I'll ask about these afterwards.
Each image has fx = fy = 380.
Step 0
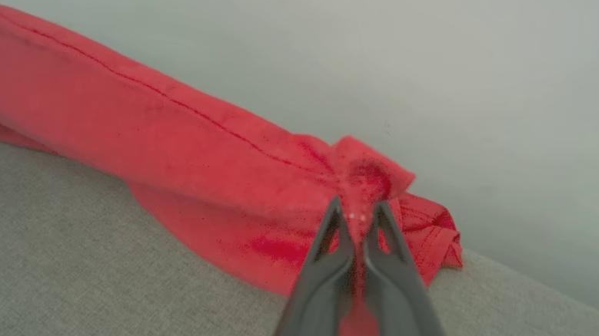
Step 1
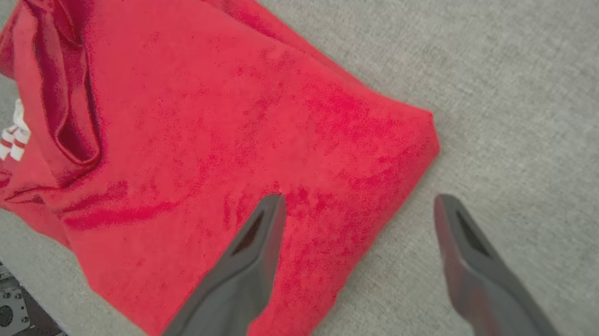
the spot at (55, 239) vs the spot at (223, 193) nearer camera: The spot at (223, 193)
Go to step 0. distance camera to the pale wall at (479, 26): 30.2 centimetres
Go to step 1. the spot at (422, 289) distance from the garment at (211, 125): 12.0 centimetres
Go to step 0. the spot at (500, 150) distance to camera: 35.7 centimetres
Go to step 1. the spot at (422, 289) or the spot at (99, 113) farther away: The spot at (99, 113)
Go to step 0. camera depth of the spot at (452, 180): 41.4 centimetres
